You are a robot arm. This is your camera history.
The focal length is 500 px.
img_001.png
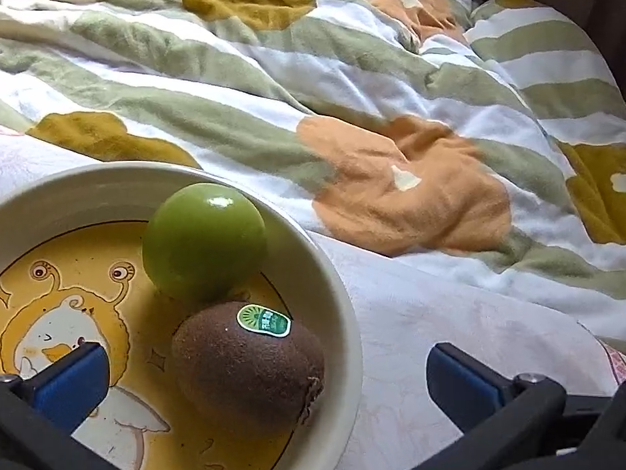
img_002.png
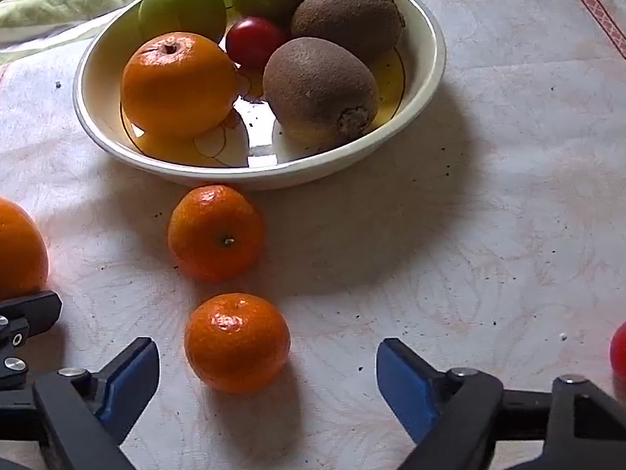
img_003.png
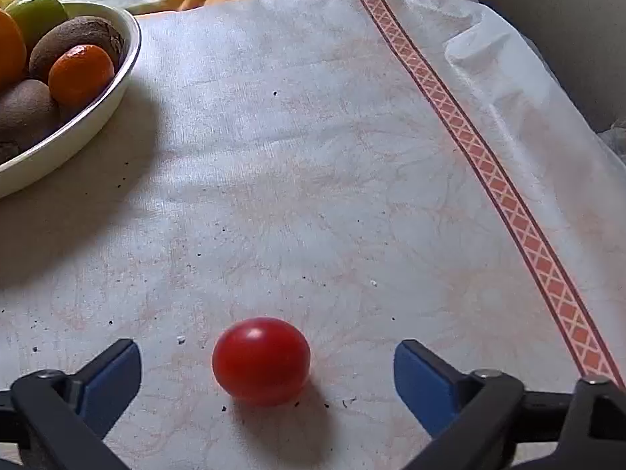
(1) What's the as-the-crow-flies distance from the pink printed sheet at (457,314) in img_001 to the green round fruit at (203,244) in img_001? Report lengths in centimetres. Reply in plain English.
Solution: Around 14.4 cm, point to point.
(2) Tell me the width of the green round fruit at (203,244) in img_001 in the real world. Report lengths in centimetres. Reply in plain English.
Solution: 5.6 cm wide.
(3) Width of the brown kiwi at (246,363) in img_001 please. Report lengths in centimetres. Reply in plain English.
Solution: Looks like 6.1 cm.
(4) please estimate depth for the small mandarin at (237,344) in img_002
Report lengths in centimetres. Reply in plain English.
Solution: The depth is 16.4 cm.
